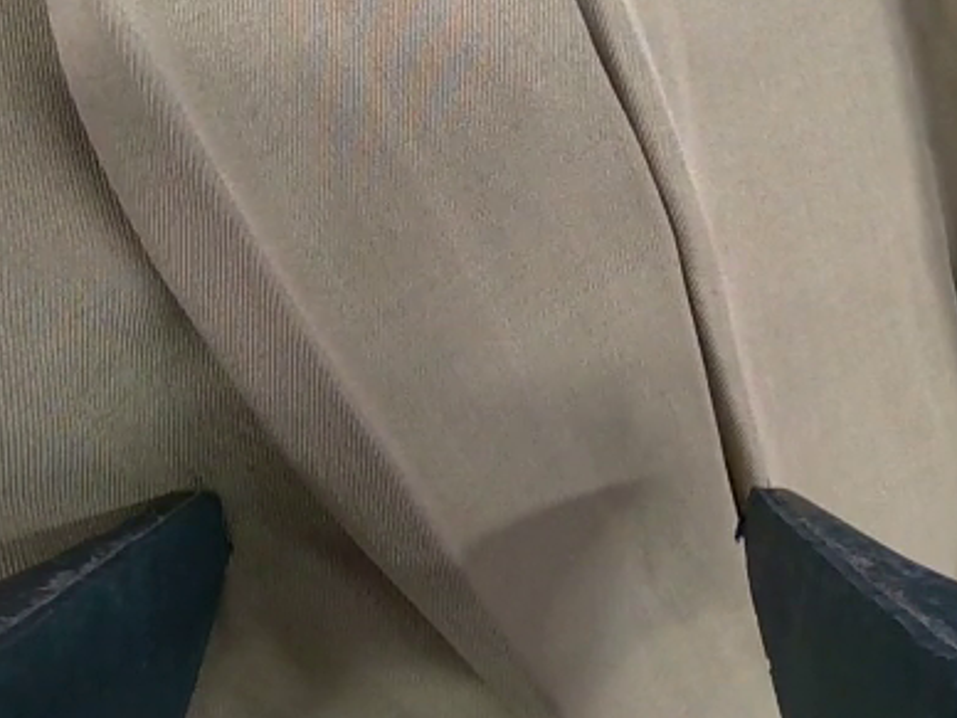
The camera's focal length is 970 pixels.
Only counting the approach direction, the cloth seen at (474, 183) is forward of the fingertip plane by 0.039 m.
